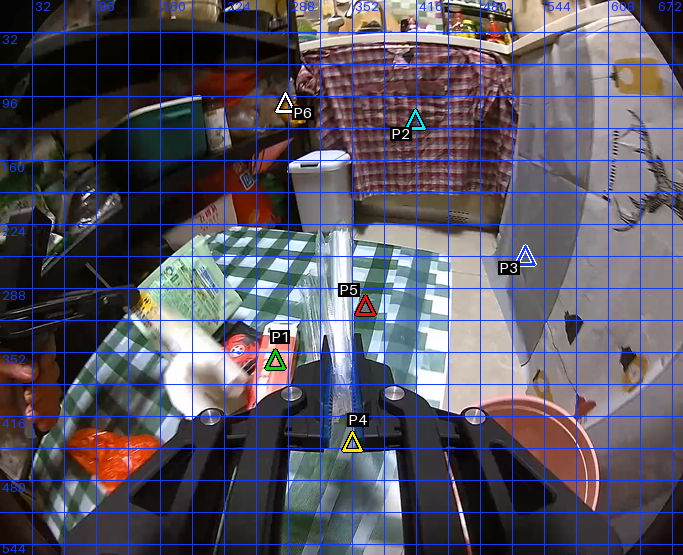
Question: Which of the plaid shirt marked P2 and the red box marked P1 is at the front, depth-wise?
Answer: The red box is closest.

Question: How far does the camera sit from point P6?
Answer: The camera is 33.5 inches from point P6.

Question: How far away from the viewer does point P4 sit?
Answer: About 7.6 inches.

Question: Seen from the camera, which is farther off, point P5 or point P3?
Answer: Point P3 lies farther out.

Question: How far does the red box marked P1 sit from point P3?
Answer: They're about 28.0 inches apart.

